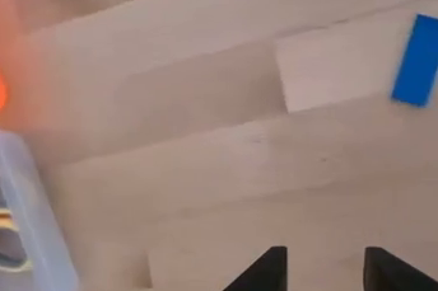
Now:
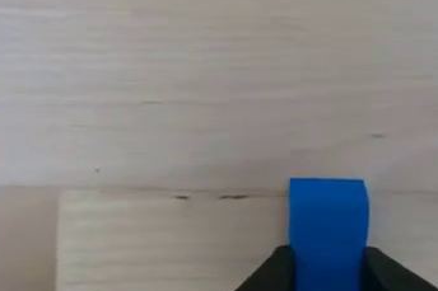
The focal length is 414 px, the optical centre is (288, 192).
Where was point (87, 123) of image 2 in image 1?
out of view
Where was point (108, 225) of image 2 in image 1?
[292, 34]
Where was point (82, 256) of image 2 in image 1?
[284, 50]
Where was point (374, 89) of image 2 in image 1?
out of view
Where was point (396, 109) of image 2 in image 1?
out of view
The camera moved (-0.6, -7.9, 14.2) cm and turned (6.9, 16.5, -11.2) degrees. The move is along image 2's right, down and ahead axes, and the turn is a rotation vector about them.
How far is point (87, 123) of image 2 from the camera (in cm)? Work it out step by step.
In image 1: out of view, so can't triangulate
Depth ≈ 10.8 cm
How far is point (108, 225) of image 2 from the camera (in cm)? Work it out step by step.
In image 1: (292, 34)
Lens distortion: small
With the camera's turn undone = (292, 34) rotated by (-6.9, -16.5, 11.2) degrees = (199, 77)
Parallax in y = 77 - 225 = -148 px
Pixels from centre = 77 - 192 = -115 px
Depth = (focal length · move down - pixels from centre · move ahead) / parallax = (414 · (-7.9) - (-115) · 14.2) / (-148) = (-3270.6 - (-1633)) / (-148) = -1637.6 / (-148) = 11.1 cm
